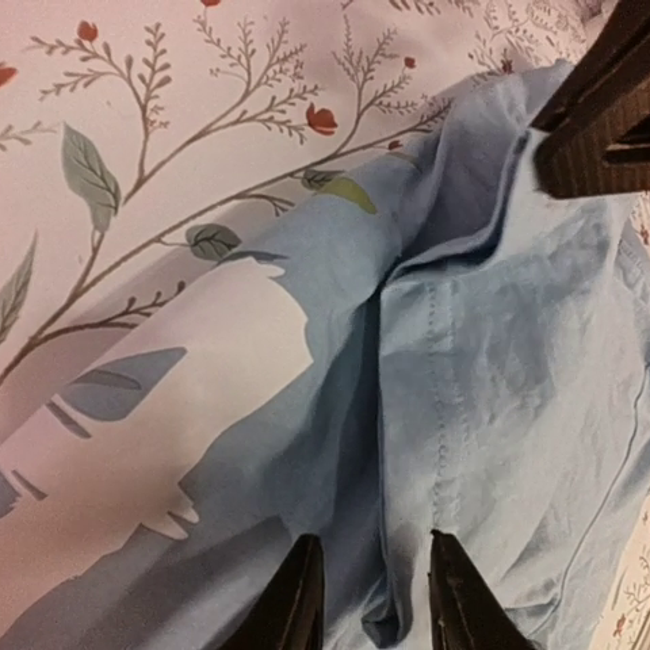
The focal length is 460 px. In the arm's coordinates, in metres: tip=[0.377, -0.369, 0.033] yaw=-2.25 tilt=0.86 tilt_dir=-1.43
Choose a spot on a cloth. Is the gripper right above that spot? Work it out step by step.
Cloth: pixel (442, 351)
Going straight down, the gripper lands at: (317, 525)
Error right in the image: about 0.035 m
Error up in the image: about 0.047 m
Image right, in the arm's axes = (cos(yaw), sin(yaw)) = (cos(-2.25), sin(-2.25)) = (-0.628, -0.778)
Image up, in the arm's axes = (-sin(yaw), cos(yaw)) = (0.778, -0.628)
Move = error right * image right + error up * image up = 0.035 * (-0.628, -0.778) + 0.047 * (0.778, -0.628) = (0.015, -0.057) m
New position = tip + move = (0.377, -0.369) + (0.015, -0.057) = (0.392, -0.426) m
Length of the move = sqrt(0.015^2 + (-0.057)^2) = 0.059 m
Lined up (within 0.02 m)? 0.059 >= 0.02, so no
